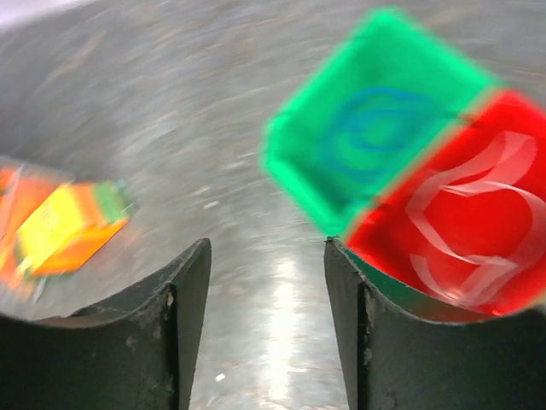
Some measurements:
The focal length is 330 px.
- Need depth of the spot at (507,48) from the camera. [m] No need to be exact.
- 0.31 meters
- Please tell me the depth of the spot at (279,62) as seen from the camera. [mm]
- 410 millimeters
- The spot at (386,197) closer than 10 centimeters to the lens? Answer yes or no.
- no
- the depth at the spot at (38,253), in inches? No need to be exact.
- 17 inches
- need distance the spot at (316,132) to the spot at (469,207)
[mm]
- 165 millimeters
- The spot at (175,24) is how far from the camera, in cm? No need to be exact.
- 49 centimeters
